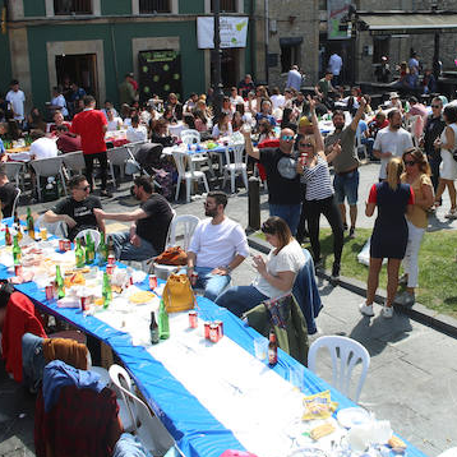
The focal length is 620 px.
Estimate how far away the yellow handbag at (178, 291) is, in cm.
507.8
